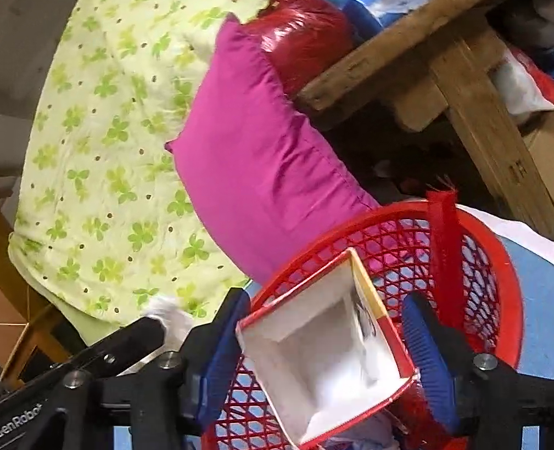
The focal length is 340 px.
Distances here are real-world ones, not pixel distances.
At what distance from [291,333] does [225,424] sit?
168 mm

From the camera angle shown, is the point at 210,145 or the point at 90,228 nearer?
the point at 210,145

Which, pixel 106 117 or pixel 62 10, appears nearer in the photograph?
pixel 106 117

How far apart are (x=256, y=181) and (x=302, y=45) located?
193mm

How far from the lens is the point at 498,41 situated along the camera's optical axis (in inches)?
15.81

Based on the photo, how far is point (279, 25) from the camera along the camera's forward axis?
1.292 feet

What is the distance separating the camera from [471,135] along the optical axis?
42.3 cm

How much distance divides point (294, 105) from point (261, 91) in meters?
0.06

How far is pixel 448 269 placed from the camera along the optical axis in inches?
6.24

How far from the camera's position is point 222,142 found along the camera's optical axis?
0.38 metres

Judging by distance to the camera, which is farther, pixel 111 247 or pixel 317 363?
pixel 111 247

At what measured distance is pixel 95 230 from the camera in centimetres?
112.2

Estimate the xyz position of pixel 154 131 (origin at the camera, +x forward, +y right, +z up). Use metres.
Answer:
(1.078, -0.431, 0.313)

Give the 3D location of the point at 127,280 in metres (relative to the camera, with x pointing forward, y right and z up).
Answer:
(1.106, -0.534, -0.198)

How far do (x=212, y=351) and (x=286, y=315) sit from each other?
0.03m

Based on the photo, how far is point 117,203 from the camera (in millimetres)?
1115

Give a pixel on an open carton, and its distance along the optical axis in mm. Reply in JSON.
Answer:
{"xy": [333, 359], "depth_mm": 114}

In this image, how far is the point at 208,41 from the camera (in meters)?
0.59
